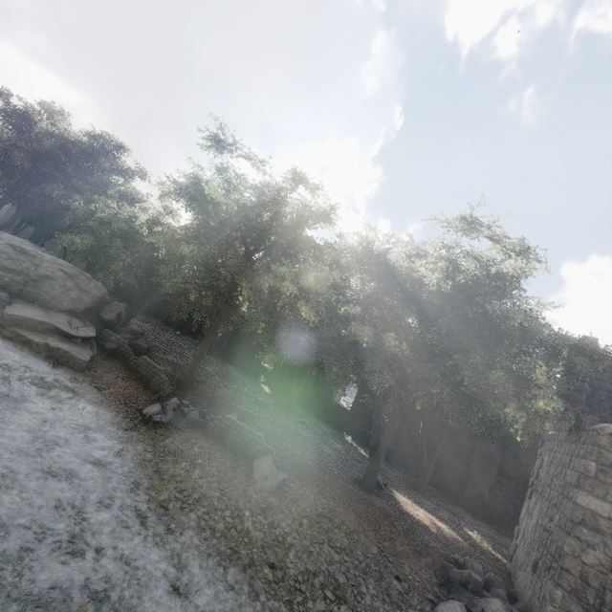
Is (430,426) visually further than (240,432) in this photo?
Yes

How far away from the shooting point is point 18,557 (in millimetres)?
5746

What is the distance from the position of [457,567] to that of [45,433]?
1380 centimetres

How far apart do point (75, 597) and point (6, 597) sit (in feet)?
3.32

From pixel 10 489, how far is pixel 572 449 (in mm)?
15626

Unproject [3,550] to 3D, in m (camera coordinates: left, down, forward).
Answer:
(5.69, 4.59, 5.75)

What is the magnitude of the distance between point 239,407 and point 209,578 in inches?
344

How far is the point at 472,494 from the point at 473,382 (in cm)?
1433

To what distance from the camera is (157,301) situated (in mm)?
35281

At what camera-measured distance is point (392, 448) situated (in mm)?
22625

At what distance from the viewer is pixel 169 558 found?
683cm

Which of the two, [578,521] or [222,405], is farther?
[222,405]

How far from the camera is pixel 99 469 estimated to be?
8500 millimetres

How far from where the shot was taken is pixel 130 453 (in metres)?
9.48

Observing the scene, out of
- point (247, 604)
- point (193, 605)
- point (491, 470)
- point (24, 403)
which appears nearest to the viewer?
point (193, 605)

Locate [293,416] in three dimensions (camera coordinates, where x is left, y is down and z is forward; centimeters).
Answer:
(85, 729, 2019)

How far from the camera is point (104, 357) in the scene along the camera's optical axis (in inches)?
586

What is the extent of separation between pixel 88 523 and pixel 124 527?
2.50ft

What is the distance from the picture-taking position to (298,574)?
25.3 ft

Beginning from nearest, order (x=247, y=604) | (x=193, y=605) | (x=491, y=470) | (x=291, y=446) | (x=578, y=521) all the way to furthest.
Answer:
1. (x=193, y=605)
2. (x=247, y=604)
3. (x=578, y=521)
4. (x=291, y=446)
5. (x=491, y=470)

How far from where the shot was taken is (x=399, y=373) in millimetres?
12930

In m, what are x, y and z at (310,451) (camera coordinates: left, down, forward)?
(-0.20, 6.74, 14.15)

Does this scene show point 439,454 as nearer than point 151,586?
No
